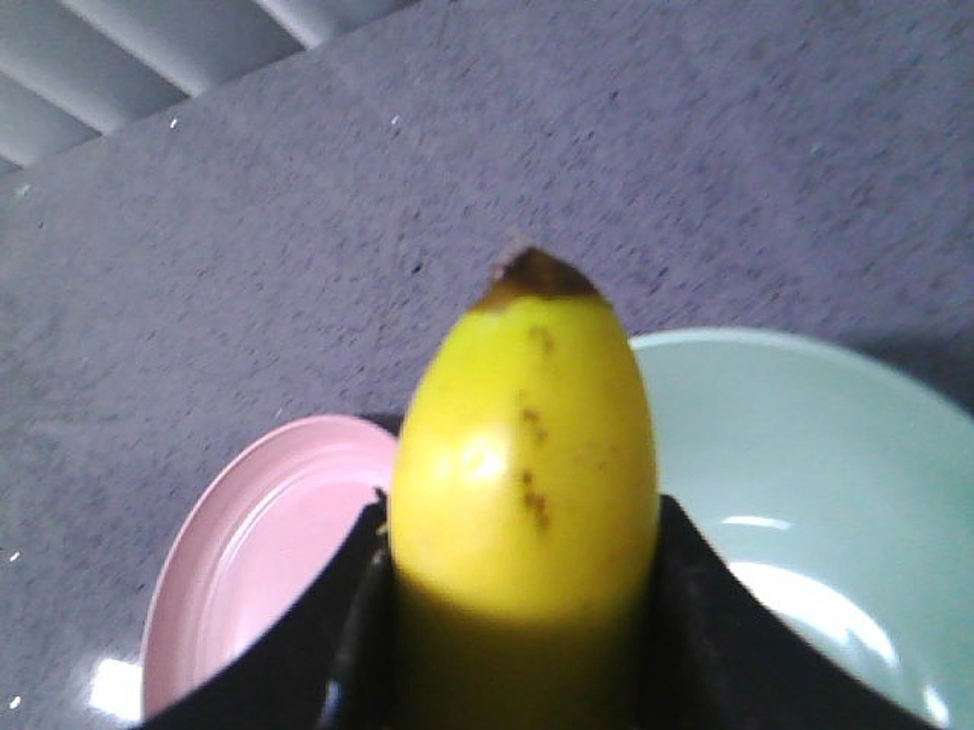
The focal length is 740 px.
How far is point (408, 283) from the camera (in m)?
0.43
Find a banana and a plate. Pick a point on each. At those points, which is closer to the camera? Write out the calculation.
Banana: at (525, 498), depth ≈ 8.0 cm
Plate: at (279, 510), depth ≈ 41.1 cm
Depths: 8.0 < 41.1
Answer: banana
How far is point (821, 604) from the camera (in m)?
0.24
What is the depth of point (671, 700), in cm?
6.6
